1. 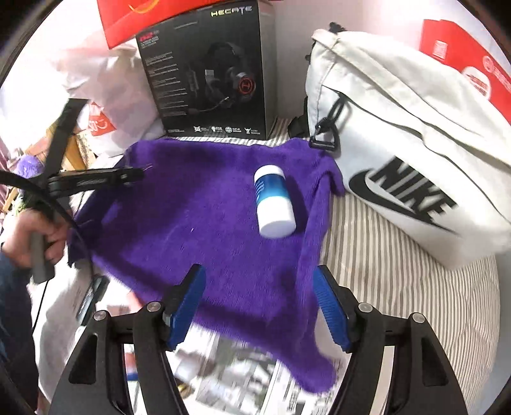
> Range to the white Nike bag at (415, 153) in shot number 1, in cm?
13.1 cm
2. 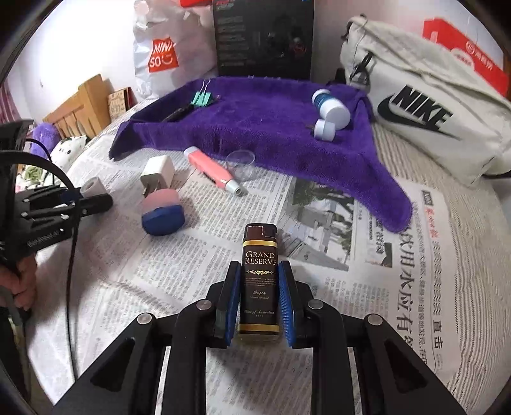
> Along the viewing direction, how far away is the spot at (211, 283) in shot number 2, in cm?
12.2 cm
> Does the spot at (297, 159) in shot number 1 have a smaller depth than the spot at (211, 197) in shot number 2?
No
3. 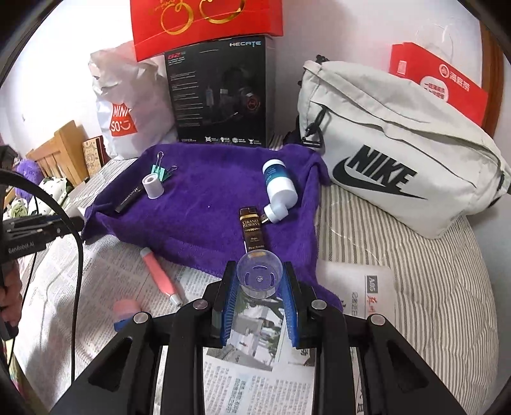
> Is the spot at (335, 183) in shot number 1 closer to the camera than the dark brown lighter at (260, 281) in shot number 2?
No
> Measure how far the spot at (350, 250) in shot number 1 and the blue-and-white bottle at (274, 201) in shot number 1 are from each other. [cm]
9.9 cm
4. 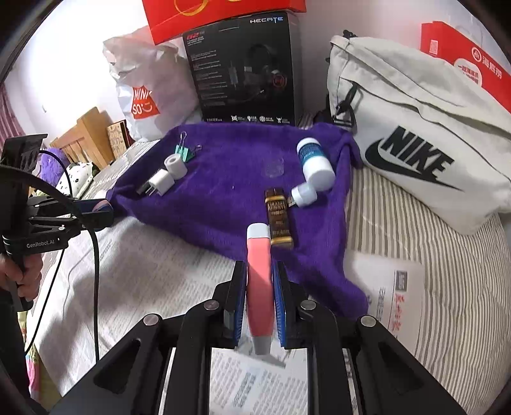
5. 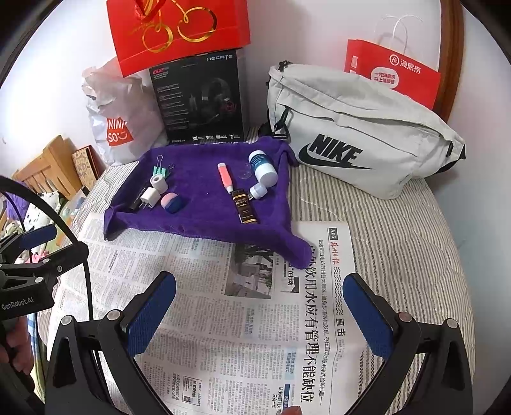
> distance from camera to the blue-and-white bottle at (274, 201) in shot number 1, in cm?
19.0 cm
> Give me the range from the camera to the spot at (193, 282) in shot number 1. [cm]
9.3 cm
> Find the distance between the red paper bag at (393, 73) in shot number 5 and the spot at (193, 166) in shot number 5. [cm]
49.6 cm
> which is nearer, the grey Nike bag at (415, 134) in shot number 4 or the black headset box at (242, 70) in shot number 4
The grey Nike bag
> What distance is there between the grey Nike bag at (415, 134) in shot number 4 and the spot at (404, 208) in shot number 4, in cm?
9.8 cm
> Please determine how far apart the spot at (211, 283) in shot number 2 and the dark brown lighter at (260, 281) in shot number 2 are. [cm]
3.5 cm
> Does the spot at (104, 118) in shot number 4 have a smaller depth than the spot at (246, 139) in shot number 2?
No
